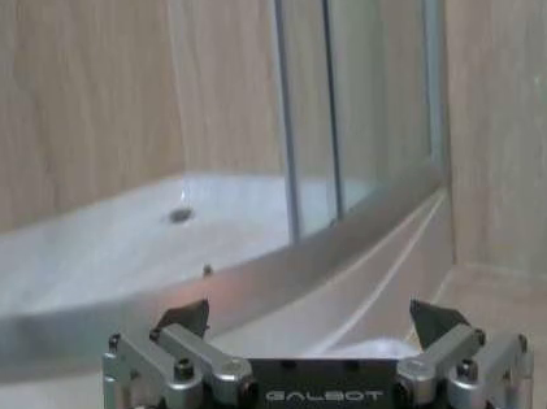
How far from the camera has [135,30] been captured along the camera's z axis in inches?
49.33

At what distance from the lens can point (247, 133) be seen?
4.009ft

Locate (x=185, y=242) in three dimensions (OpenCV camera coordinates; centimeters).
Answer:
(-20.2, 6.2, 98.8)

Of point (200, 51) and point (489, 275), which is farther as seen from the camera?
point (200, 51)

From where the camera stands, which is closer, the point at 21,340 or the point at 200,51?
the point at 21,340

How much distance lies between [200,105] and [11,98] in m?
0.502

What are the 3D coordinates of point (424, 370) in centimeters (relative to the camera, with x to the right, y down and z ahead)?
(4.9, 4.1, 13.9)

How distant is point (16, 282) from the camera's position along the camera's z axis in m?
0.904

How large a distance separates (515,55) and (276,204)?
591mm

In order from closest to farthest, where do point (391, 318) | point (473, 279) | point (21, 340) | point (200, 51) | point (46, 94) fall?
point (21, 340)
point (391, 318)
point (473, 279)
point (46, 94)
point (200, 51)

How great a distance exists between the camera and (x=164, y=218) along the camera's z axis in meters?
1.170

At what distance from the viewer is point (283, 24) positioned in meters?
0.548

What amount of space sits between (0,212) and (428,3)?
1.025 metres

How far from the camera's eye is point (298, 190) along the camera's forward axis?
584 mm

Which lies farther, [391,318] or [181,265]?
[181,265]

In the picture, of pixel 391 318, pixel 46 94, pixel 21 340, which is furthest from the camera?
pixel 46 94

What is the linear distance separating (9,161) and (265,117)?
634mm

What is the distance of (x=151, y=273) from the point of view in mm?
857

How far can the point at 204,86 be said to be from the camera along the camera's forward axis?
1295 mm

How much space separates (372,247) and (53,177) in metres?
0.849

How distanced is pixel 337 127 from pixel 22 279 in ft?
2.331

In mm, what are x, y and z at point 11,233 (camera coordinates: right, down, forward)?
(-627, 49, 1034)

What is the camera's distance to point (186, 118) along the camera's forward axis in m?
1.367
